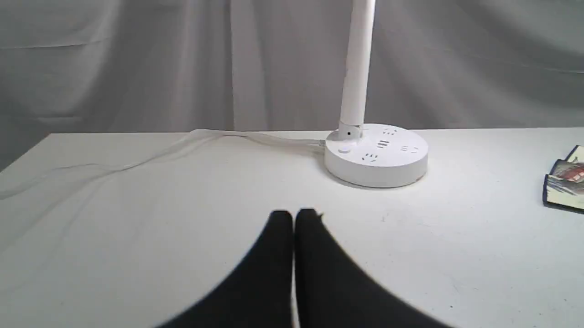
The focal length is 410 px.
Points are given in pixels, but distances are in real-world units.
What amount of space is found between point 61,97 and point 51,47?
0.596 ft

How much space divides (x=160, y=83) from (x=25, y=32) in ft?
1.638

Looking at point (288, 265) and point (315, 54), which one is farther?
point (315, 54)

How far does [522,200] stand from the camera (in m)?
0.502

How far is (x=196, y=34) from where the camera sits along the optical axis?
138.5 centimetres

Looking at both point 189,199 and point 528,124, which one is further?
point 528,124

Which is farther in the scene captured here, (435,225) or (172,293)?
(435,225)

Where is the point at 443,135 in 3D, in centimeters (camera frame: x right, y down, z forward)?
(25.8, -0.7, 68.0)

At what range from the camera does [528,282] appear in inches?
15.04

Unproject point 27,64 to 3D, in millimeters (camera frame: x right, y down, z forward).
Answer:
(-926, -268, 1477)

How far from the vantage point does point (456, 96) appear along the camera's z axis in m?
1.488

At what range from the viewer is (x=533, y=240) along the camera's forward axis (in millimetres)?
434

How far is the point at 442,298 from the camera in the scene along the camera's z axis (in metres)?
0.367

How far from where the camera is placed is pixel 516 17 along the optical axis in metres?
1.385

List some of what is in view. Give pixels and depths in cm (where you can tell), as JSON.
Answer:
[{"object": "pale cable", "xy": [196, 133]}, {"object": "lamp", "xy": [377, 152], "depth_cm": 56.1}]

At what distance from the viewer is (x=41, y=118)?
155.0 centimetres

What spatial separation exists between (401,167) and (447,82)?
1063 millimetres

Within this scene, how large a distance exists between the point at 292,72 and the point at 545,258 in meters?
1.073
